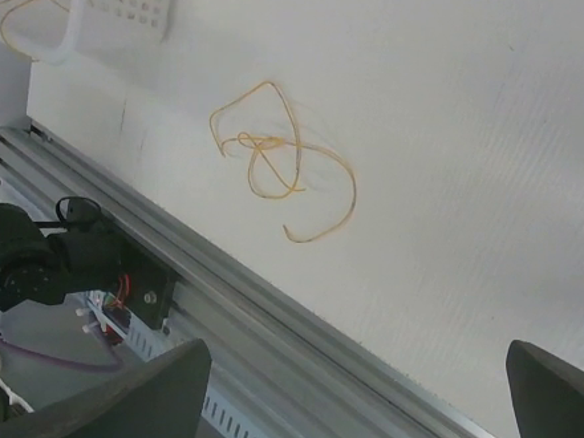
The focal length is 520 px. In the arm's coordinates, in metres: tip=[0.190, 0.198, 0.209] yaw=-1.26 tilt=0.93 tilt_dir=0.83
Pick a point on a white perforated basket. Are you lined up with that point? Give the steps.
White perforated basket: pixel (93, 9)
Spot straight below the gripper: (540, 290)
Error right in the picture ≈ -0.312 m
Error up in the picture ≈ 0.204 m
Picture right, in the arm's axes = (cos(yaw), sin(yaw)) = (cos(-1.26), sin(-1.26)) = (0.306, -0.952)
Picture up, in the arm's axes = (-sin(yaw), cos(yaw)) = (0.952, 0.306)
Move = error right × picture right + error up × picture up = -0.312 × (0.306, -0.952) + 0.204 × (0.952, 0.306) = (0.099, 0.359) m
New position = tip + move = (0.190, 0.198) + (0.099, 0.359) = (0.289, 0.557) m
Length of the move = √(0.099² + 0.359²) = 0.372 m
Lined up (within 0.02 m)? 0.372 ≥ 0.02, so no
